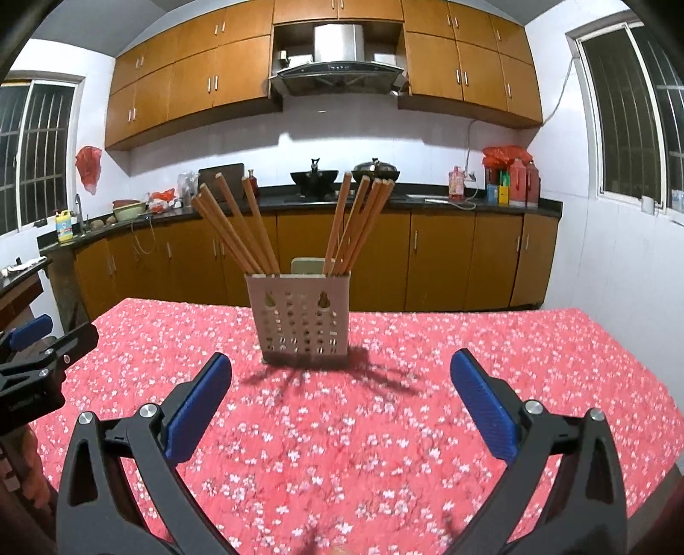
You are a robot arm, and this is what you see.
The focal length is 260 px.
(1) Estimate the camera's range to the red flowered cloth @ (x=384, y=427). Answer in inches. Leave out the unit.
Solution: 10.0
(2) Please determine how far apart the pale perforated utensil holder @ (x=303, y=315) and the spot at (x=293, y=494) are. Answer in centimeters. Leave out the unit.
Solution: 21.3
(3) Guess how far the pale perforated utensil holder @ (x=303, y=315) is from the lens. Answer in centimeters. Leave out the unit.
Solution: 32.8
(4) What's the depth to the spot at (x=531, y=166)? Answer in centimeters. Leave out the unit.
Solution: 145.0
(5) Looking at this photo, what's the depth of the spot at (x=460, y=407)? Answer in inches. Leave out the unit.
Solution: 10.6
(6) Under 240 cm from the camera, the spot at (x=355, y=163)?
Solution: yes
